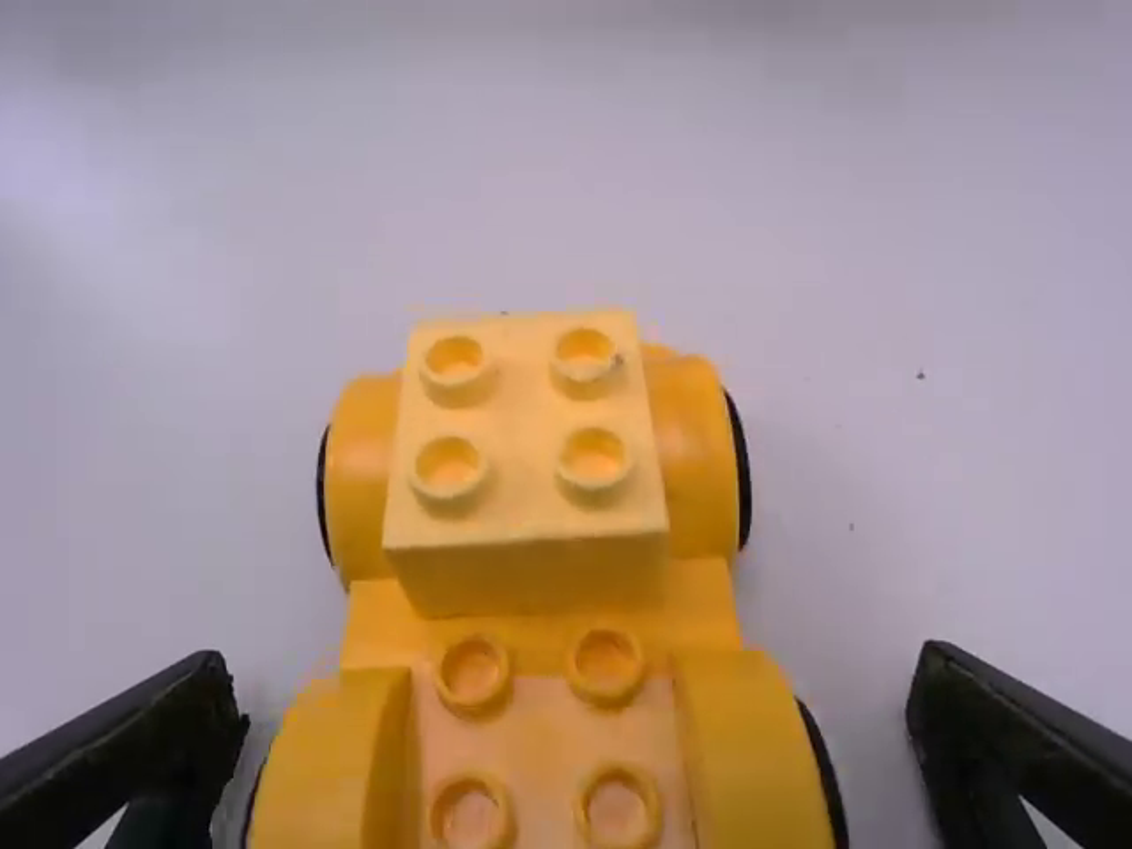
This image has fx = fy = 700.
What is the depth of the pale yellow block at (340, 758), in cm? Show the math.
Actual size ≈ 1.6 cm
Opposite edges: (269, 758), (416, 758)
Size in pixels = 416 − 269 = 147 px
Depth = focal length × actual size ÷ size in pixels = 700 × 1.6 ÷ 147 = 7.6 cm
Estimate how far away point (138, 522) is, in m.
0.127
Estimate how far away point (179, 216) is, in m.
0.186
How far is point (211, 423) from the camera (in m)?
0.141
